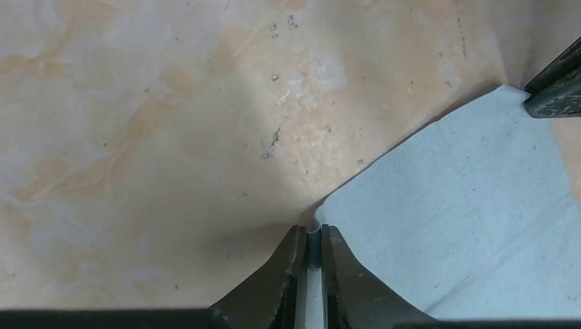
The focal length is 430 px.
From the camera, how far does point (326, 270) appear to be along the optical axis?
117 millimetres

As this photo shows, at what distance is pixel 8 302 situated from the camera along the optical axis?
12.6cm

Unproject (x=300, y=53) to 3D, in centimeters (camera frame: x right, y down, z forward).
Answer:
(0.4, -3.7, 14.8)

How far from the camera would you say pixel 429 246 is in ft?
0.565

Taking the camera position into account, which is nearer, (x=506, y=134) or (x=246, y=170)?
(x=246, y=170)

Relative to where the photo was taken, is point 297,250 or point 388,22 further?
point 388,22

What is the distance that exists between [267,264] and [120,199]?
0.055 m

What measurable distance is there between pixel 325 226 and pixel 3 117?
100mm

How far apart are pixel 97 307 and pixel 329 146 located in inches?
3.57

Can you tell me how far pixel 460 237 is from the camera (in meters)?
0.176

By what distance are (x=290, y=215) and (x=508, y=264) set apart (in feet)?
0.350

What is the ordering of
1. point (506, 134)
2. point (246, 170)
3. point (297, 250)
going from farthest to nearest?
point (506, 134) > point (246, 170) > point (297, 250)

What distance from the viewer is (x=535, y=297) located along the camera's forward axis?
0.195m

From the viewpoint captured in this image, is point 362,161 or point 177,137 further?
point 362,161

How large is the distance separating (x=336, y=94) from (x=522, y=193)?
0.099 metres

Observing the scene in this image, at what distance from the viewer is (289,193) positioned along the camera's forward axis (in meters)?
0.151

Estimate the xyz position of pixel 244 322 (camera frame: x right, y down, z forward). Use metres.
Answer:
(-0.007, 0.026, 0.070)

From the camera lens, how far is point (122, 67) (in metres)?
0.131

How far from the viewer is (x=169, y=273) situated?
5.51 inches

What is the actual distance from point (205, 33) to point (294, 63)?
3.0 cm

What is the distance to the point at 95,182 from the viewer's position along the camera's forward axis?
5.15 inches

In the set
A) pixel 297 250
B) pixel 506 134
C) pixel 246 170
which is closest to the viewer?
pixel 297 250

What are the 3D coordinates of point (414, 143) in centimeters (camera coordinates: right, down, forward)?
(4.8, -0.8, 16.6)
